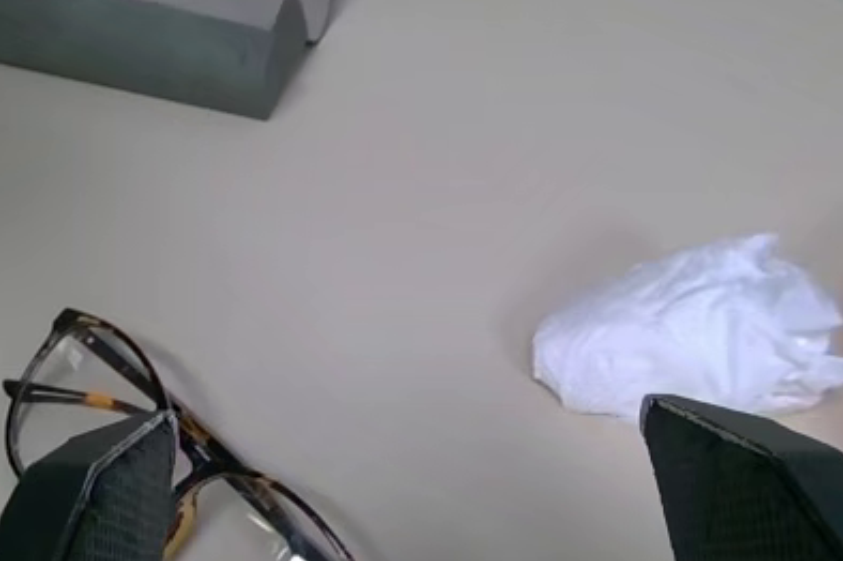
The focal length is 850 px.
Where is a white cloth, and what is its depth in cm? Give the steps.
Location: (719, 324)
Opposite edges: (536, 334), (842, 320)
Size in pixels = √((842 − 536)² + (334 − 320)²) = 306 px
Actual size ≈ 8.1 cm
Distance = focal length × actual size / size in pixels = 850 × 8.1 / 306 = 22.5 cm
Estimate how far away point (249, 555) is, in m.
0.204
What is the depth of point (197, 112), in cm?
32.7
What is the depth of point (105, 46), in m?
0.332
